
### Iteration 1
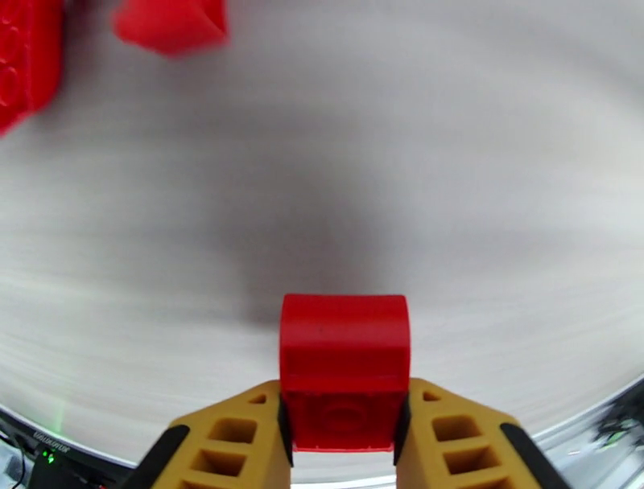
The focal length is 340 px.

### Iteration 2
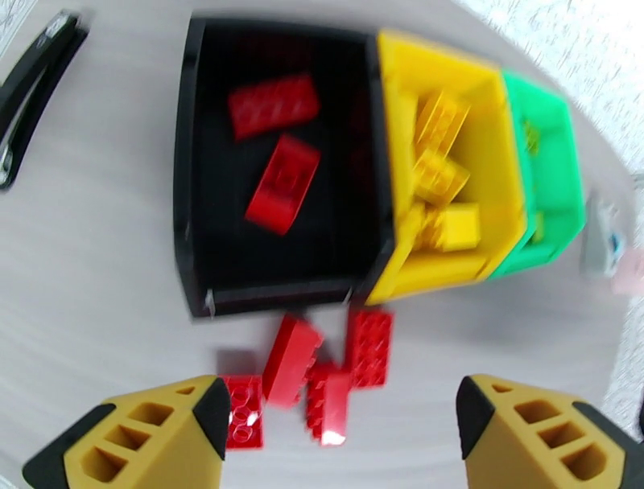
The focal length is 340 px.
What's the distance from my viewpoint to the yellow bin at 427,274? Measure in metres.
0.24 m from the camera.
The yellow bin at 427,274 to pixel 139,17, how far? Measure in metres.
I'd say 0.32 m.
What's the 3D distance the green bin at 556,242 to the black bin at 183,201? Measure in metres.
They're about 0.35 m apart.
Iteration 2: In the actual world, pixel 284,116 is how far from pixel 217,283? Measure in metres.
About 0.13 m apart.
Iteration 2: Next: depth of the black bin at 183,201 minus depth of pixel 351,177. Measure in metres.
Around -0.07 m, I think.
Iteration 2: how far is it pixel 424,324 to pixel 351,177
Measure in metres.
approx 0.16 m
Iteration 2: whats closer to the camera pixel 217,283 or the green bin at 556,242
Pixel 217,283 sits closer.
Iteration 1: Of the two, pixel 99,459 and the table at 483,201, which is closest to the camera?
The table at 483,201 is closest.
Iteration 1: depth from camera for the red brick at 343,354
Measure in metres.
Around 0.07 m.
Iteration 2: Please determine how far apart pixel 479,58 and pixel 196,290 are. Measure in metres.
It's about 0.39 m.
